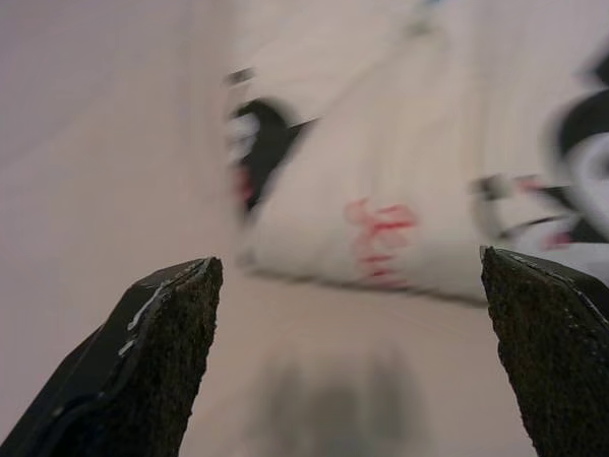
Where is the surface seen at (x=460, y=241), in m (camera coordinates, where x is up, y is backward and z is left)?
(-0.009, -0.281, -0.107)

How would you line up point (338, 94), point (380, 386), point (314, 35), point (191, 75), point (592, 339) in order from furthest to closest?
point (191, 75) → point (314, 35) → point (338, 94) → point (380, 386) → point (592, 339)

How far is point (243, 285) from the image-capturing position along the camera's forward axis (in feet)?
1.225

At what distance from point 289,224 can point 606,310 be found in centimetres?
26.4

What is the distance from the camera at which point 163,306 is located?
0.073 m

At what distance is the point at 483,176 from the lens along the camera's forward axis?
284 mm

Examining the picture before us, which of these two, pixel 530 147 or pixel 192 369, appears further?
pixel 530 147

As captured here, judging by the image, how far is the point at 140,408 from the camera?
6.5cm

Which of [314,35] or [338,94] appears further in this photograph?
[314,35]

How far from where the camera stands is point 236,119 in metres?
0.440

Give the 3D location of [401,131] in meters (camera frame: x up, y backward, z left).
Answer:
(0.076, -0.320, -0.075)

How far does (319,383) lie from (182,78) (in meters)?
0.425

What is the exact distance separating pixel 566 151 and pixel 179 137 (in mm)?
392

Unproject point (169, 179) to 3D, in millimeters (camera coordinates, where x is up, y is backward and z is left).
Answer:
(54, -455, 149)

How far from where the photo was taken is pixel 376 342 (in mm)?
330

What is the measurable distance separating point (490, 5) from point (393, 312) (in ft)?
0.891

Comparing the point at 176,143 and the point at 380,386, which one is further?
the point at 176,143

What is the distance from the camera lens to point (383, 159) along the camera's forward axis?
31.1cm

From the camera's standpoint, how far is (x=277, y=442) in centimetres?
31.1

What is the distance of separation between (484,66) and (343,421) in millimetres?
300

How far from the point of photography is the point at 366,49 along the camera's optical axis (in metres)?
0.435

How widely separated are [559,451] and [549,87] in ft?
0.989

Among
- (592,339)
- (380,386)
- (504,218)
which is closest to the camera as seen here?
(592,339)
